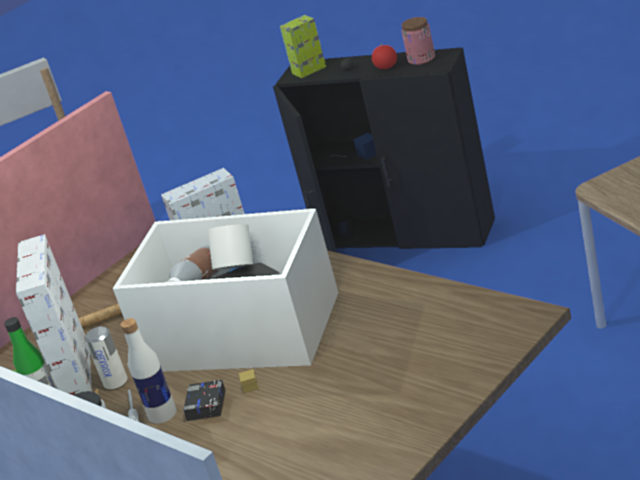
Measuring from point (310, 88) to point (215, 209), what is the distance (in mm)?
1401

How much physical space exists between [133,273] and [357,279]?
506 mm

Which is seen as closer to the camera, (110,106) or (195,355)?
(195,355)

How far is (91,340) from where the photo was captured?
2626 millimetres

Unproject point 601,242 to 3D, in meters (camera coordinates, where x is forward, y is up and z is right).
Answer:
(4.017, -0.008, 0.896)

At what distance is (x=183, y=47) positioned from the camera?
640.7 cm

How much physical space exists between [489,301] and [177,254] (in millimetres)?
712

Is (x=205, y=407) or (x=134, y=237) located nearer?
(x=205, y=407)

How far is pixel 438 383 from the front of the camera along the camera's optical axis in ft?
8.044

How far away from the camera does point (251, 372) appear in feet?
8.446

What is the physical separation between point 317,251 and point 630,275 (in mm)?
1481

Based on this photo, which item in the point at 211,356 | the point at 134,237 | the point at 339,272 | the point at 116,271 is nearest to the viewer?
the point at 211,356

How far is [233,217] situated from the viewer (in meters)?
2.754

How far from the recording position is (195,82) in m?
5.967

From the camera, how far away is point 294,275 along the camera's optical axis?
8.348 feet

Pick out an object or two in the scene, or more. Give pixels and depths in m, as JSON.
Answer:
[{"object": "box", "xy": [204, 400], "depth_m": 2.531}]

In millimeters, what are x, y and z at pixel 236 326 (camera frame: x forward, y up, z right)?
(2590, -178, -171)

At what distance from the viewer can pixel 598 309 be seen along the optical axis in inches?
142.00
